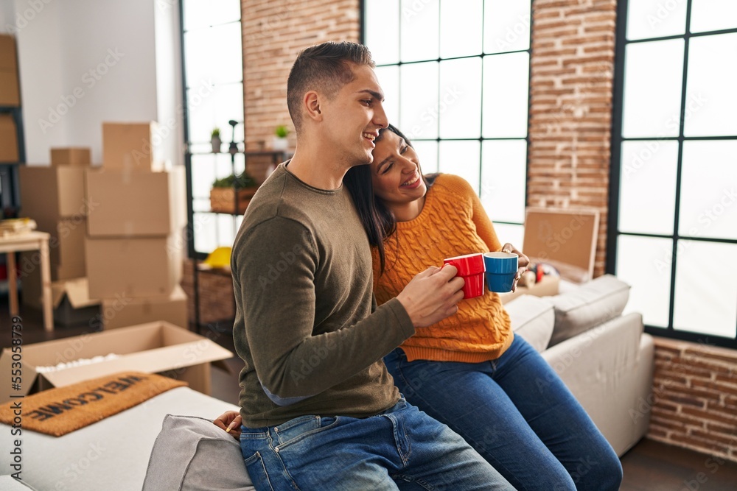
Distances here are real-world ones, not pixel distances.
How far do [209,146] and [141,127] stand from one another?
1393mm

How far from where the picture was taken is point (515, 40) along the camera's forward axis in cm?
402

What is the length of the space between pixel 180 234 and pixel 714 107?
466cm

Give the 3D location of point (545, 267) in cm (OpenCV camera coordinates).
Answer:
(97, 12, 347)

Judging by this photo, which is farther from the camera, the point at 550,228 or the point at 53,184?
the point at 53,184

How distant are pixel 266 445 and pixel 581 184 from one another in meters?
2.96

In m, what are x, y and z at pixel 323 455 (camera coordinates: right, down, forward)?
(-0.09, 0.41, 1.22)

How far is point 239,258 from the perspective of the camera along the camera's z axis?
3.82ft

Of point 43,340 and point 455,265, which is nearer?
point 455,265

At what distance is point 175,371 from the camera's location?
2965 mm

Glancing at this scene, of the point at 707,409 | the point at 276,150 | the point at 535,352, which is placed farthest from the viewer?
the point at 276,150

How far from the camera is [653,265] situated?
11.8 ft

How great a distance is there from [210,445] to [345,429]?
0.32 m

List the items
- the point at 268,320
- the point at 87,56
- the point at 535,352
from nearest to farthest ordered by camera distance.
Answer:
1. the point at 268,320
2. the point at 535,352
3. the point at 87,56

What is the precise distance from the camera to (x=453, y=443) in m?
1.40

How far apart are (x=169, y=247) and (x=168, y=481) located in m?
3.64

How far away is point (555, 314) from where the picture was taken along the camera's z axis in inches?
102

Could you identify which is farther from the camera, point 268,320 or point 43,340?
point 43,340

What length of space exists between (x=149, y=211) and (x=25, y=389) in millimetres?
2191

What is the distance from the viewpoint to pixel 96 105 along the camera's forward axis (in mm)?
6520

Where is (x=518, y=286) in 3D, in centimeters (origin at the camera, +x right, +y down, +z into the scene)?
(74, 20, 310)

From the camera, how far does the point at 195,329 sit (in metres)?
5.66

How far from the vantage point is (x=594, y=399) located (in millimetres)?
2672
